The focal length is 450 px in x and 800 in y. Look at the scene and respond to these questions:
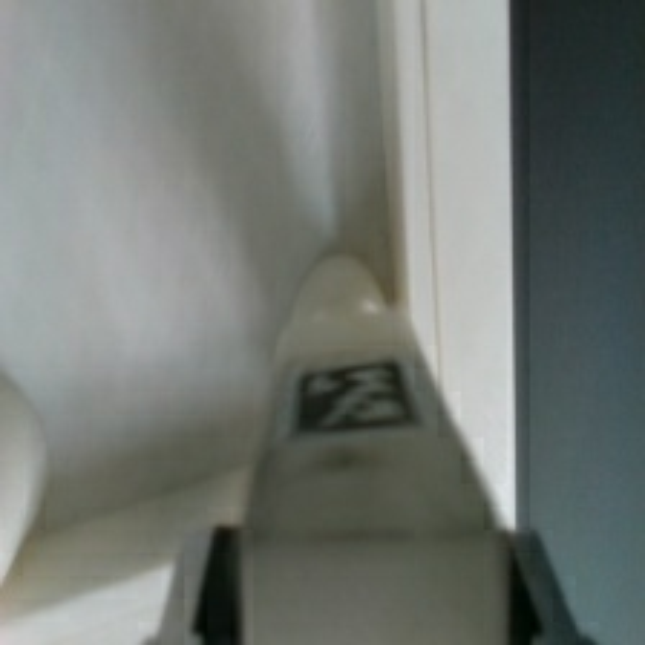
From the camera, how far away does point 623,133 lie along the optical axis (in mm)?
149

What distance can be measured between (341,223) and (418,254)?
0.032 metres

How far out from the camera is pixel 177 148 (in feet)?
0.448

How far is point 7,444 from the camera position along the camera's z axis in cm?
13.8

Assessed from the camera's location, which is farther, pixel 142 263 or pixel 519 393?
pixel 519 393

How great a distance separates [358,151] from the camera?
0.141m

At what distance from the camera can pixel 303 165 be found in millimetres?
140

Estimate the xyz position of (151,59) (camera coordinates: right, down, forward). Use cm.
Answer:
(-5.1, -4.2, 13.1)

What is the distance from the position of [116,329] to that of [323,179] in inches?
2.80

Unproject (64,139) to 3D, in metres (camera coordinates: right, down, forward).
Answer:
(-0.077, -0.029, 0.133)

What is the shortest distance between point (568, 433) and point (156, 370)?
0.147 metres

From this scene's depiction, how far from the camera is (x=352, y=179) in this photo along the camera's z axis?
0.142m

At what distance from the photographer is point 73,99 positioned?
132mm

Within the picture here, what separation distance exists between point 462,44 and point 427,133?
0.046 ft

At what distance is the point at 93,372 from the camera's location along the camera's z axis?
14.7 centimetres

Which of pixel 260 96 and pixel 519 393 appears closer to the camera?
pixel 260 96

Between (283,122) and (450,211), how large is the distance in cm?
5.2

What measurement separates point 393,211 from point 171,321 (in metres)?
0.073

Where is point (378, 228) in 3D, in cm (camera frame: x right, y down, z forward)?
(1.7, -1.6, 14.6)

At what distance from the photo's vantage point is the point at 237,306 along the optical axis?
0.147 metres
